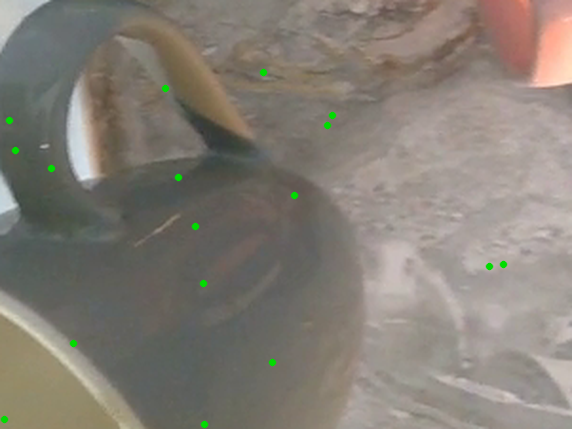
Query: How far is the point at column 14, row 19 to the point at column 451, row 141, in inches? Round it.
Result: 6 in.
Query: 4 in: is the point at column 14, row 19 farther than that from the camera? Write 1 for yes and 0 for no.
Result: 1
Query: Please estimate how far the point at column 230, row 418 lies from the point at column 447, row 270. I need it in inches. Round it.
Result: 5 in.
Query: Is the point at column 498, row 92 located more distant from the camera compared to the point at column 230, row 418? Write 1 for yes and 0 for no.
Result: 1
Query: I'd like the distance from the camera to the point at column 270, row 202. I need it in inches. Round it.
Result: 6 in.
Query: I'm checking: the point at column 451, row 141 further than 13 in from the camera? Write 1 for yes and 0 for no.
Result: 0
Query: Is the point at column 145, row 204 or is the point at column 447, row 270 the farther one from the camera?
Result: The point at column 447, row 270.
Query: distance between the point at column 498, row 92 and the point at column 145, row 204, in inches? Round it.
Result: 6 in.
